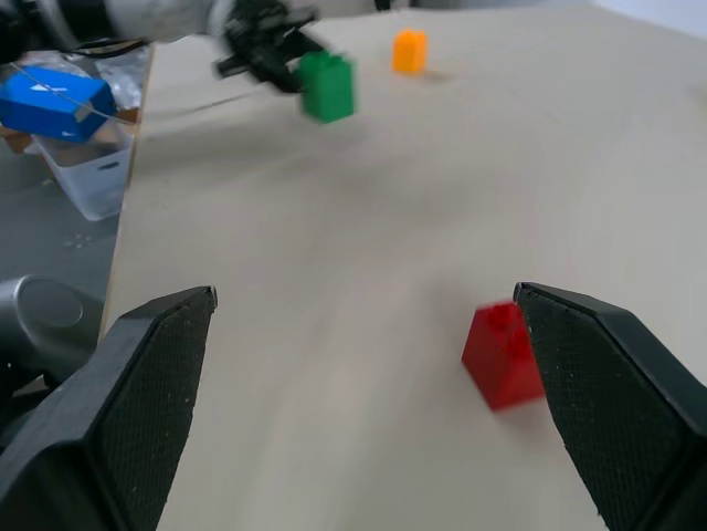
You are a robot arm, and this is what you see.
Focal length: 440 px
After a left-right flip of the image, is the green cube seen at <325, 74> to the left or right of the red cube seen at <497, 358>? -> right
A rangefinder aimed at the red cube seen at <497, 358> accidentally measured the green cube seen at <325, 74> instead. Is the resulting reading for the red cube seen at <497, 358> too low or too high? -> too high
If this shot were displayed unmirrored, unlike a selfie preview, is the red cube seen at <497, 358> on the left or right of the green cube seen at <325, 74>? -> right
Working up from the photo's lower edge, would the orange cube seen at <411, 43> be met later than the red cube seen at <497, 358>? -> yes
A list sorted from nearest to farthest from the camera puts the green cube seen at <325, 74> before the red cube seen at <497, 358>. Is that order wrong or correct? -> wrong
